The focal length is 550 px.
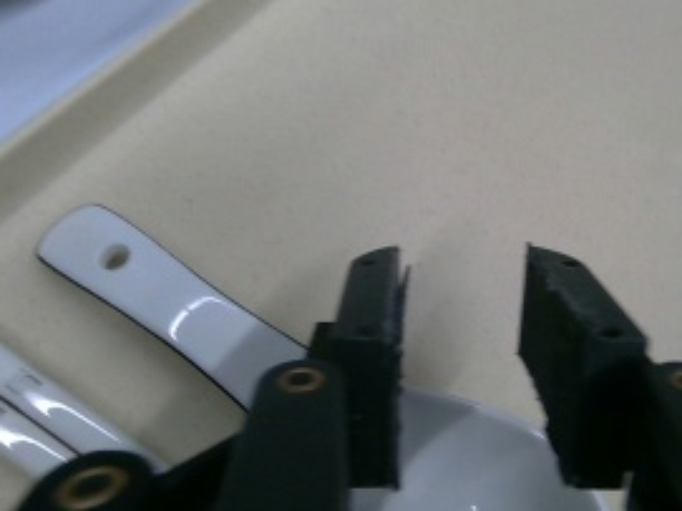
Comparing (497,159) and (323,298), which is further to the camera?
(497,159)

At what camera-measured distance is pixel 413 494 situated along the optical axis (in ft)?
0.311

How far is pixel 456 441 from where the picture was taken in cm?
9.7

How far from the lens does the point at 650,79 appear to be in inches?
7.10

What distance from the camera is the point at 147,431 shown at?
12.3cm

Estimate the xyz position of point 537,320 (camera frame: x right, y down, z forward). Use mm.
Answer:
(33, 11, 88)

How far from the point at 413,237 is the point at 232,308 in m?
0.050

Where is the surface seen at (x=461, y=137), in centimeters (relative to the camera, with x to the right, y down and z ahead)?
(3.7, -3.6, 16.2)

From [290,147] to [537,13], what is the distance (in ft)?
0.344

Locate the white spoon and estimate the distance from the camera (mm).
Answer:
[169, 318], 133 mm

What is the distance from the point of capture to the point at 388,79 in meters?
0.168

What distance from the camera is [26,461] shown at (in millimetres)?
119

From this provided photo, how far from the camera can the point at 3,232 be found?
13.7cm

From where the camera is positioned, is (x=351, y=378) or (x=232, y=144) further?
(x=232, y=144)

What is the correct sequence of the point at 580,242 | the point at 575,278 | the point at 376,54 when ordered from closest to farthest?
the point at 575,278 < the point at 580,242 < the point at 376,54

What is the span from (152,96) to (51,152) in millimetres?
29

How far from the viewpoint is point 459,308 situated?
0.140m

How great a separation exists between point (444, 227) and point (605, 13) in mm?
115
